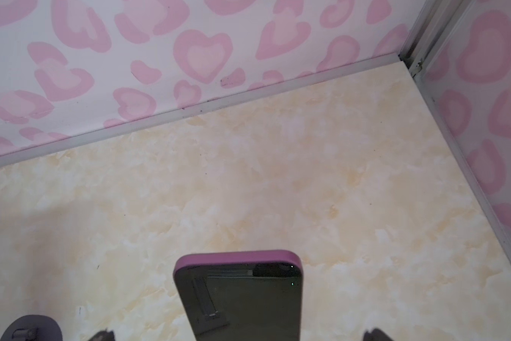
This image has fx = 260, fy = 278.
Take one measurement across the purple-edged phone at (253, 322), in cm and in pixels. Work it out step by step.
Physical span: about 6.9 cm
Edge pixels: (190, 325), (300, 321)
Apparent span = sqrt((300 - 190)^2 + (325 - 321)^2) = 110 px
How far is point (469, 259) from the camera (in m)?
0.261
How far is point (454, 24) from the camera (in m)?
0.313
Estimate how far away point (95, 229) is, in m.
0.325
